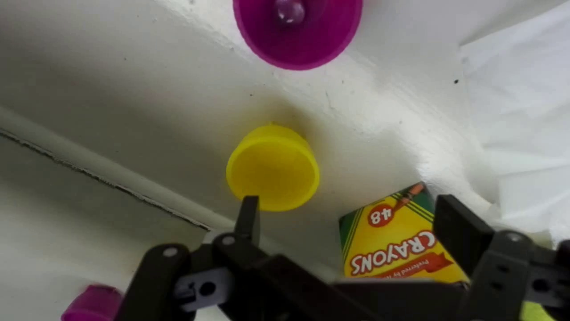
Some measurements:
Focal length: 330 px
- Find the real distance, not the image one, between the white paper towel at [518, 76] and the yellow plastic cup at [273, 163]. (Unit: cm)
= 15.2
